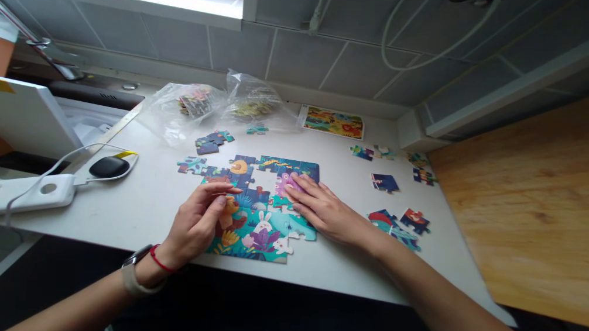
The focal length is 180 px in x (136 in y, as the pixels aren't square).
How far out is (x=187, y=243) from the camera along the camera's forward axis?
22.2cm

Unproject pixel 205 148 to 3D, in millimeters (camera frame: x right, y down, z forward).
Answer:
(-194, -48, 365)

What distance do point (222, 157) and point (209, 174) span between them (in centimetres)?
5.5

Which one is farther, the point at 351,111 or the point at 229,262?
the point at 351,111

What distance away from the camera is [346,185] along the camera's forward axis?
1.386ft

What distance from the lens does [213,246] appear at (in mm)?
285

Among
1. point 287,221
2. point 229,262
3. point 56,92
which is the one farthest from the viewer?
point 56,92

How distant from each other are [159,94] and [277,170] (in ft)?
0.970

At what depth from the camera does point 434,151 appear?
1.739ft

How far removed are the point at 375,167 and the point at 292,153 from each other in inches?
7.68

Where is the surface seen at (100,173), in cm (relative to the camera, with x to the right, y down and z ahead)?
(-34.8, 2.3, 26.8)

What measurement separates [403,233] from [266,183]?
0.895 feet

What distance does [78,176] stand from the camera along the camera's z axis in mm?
250

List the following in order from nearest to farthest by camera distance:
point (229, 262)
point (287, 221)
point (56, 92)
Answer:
point (229, 262) < point (287, 221) < point (56, 92)

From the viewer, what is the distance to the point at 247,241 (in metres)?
0.307

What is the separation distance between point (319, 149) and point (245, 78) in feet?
0.895

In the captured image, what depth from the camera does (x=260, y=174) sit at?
37.7 centimetres

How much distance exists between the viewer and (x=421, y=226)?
0.420m

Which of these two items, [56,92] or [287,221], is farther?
[56,92]

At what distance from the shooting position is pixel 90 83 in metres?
0.368

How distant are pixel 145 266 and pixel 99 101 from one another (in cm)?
59.8

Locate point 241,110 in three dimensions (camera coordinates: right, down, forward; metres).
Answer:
(-0.130, -0.180, 0.417)

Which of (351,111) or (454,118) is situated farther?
(351,111)
